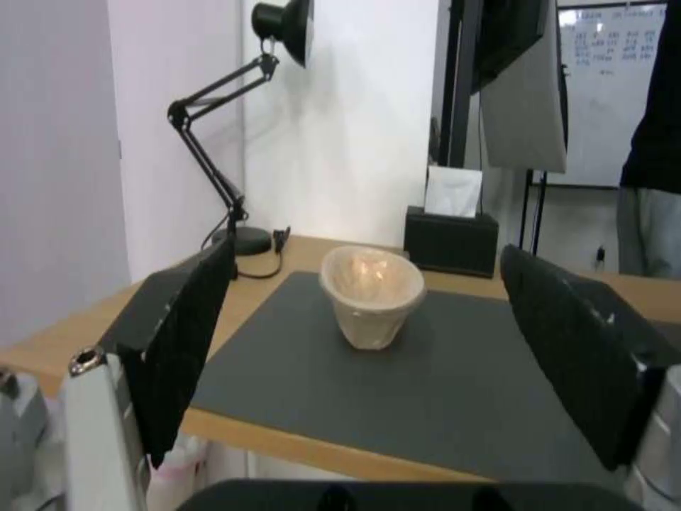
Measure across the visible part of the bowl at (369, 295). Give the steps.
Real size ~ 14.6 cm
Endpoints: (322, 261), (404, 320)
Size in pixels = sqrt((404 - 322)**2 + (320 - 261)**2) = 101 px
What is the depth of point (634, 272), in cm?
127.4
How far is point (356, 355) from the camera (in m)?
0.468
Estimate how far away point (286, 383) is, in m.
0.415
